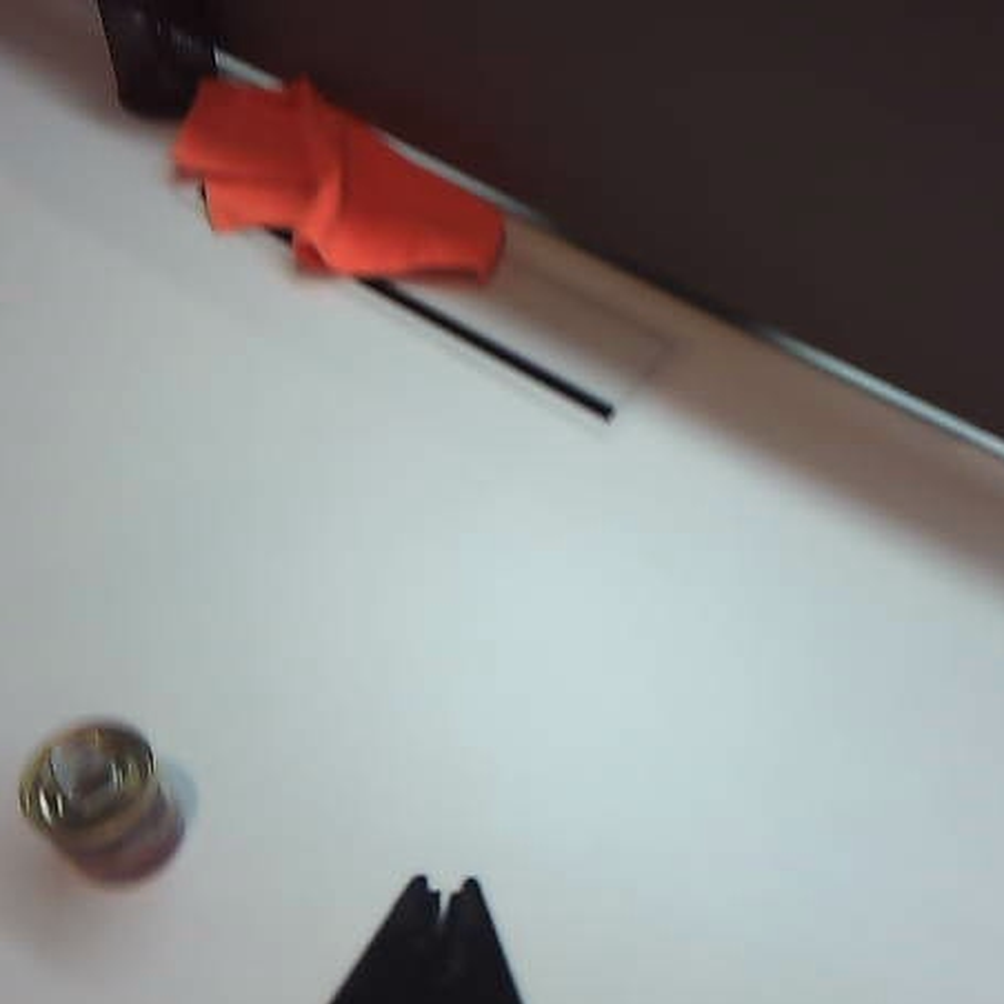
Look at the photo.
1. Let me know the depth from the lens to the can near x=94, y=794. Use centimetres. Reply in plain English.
The depth of the can near x=94, y=794 is 42.7 centimetres.
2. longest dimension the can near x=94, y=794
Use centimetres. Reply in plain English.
The object referred to as the can near x=94, y=794 is roughly 7.9 centimetres long.
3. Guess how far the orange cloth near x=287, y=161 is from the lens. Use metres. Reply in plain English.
The orange cloth near x=287, y=161 appears at a camera distance of 0.790 metres.
